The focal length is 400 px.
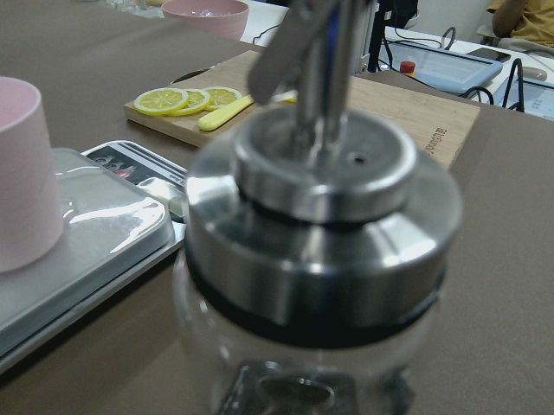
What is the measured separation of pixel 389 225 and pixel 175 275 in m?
0.212

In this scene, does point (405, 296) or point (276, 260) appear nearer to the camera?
point (276, 260)

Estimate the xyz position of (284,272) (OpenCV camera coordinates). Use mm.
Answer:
(1, 11, 67)

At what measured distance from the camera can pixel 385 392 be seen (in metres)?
0.210

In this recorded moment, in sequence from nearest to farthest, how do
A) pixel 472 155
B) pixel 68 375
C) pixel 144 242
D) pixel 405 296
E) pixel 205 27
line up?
pixel 405 296, pixel 68 375, pixel 144 242, pixel 472 155, pixel 205 27

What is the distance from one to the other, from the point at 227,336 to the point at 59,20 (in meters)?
0.803

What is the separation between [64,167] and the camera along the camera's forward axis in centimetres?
29.9

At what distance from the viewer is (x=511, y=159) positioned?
1.328ft

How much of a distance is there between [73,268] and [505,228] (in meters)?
0.311

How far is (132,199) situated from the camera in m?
0.273

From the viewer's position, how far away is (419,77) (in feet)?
2.541

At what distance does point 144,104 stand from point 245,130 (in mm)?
383

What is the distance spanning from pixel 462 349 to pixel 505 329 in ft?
0.114

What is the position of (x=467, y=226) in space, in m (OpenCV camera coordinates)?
(0.152, 0.016, 0.321)

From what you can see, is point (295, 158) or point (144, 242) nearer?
point (295, 158)

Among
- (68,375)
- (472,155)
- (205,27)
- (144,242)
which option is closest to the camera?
(68,375)

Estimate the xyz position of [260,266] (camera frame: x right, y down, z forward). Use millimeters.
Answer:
(-3, 10, 67)

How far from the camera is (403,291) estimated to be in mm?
89

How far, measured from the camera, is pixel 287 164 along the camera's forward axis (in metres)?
0.068

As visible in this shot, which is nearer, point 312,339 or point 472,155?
point 312,339

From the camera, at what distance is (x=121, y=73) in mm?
545

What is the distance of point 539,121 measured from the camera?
0.475 meters

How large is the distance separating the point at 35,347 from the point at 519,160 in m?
0.436
